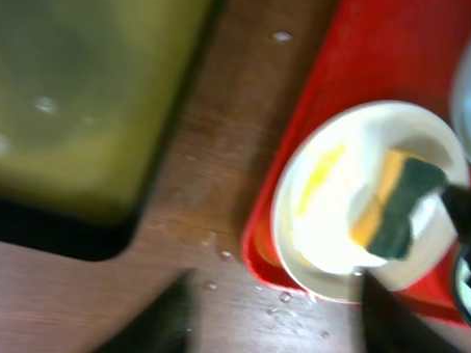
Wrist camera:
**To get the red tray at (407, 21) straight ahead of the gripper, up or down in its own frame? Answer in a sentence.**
In the tool frame, the vertical direction toward the red tray at (407, 21) is up.

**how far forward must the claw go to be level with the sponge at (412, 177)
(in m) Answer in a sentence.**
The approach-axis offset between the TCP and the sponge at (412, 177) is 0.176 m.

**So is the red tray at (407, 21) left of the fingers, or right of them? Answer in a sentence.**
From the hand's current position, the red tray at (407, 21) is to the right.

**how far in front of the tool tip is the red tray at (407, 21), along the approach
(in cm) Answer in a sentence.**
The axial distance from the jaws to the red tray at (407, 21) is 22.4 cm.

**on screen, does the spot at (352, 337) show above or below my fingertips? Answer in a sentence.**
The spot at (352, 337) appears below the fingertips in the photo.

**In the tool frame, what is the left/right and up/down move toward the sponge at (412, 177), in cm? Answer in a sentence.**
Aligning the claw with the sponge at (412, 177) in the gripper's frame takes 11.1 cm to the right and 5.8 cm down.

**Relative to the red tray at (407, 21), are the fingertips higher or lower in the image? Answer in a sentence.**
In the image, the fingertips appear lower than the red tray at (407, 21).

